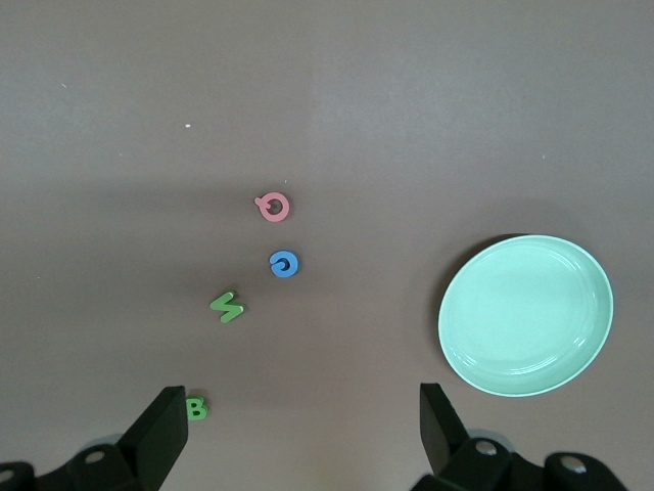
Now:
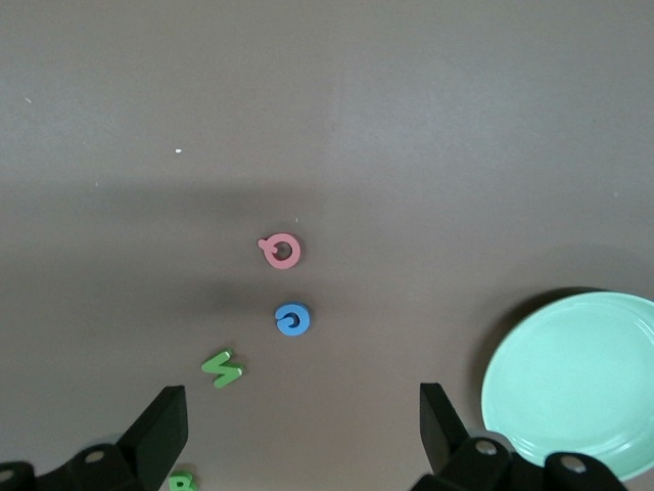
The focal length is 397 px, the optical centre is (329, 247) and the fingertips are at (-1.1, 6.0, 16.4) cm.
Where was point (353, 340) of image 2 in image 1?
[334, 280]
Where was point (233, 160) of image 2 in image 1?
[232, 132]
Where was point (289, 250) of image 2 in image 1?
[280, 206]
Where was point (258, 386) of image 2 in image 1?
[257, 321]
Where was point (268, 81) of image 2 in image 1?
[259, 67]
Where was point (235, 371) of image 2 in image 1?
[238, 309]
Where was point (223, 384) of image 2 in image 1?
[228, 319]
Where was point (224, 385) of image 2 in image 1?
[229, 320]
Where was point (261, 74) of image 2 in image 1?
[253, 61]
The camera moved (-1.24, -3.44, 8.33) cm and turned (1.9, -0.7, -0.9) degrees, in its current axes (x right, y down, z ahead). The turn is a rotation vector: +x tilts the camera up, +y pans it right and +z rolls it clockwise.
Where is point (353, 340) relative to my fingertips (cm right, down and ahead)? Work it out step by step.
Same point in image 1: (334, 280)
Lens distortion: small
With the camera's turn undone = (334, 280) rotated by (-1.9, 0.7, 0.9) degrees = (338, 293)
Disparity in y = 293 - 340 = -47 px
Pixels from centre = 293 - 247 = 46 px
Depth = (focal length * move down - pixels from centre * move ahead) / disparity = (397 * (-3.44) - 46 * 8.33) / (-47) = (-1365.68 - 383.18) / (-47) = -1748.86 / (-47) = 37.2 cm
Right of the camera = (x - centre x) * depth / focal length = (353 - 329) * 37.2 / 397 = 2.2 cm
Down from the camera = (y - centre y) * depth / focal length = (340 - 247) * 37.2 / 397 = 8.7 cm
Offset = (right, down, depth) - fingertips = (2.2, 8.7, 37.2) - (-1.1, 6.0, 16.4) = (3.3, 2.7, 20.8) cm
Between the fingers? no
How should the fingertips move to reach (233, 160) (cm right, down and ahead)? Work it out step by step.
Same point in image 1: (232, 132)
Lens distortion: small
With the camera's turn undone = (232, 132) rotated by (-1.9, 0.7, 0.9) degrees = (240, 145)
Disparity in y = 145 - 160 = -15 px
Pixels from centre = 145 - 247 = -102 px
Depth = (focal length * move down - pixels from centre * move ahead) / disparity = (397 * (-3.44) - (-102) * 8.33) / (-15) = (-1365.68 - (-849.66)) / (-15) = -516.02 / (-15) = 34.4 cm
Right of the camera = (x - centre x) * depth / focal length = (233 - 329) * 34.4 / 397 = -8.3 cm
Down from the camera = (y - centre y) * depth / focal length = (160 - 247) * 34.4 / 397 = -7.5 cm
Offset = (right, down, depth) - fingertips = (-8.3, -7.5, 34.4) - (-1.1, 6.0, 16.4) = (-7.2, -13.5, 18.0) cm
Between the fingers? no
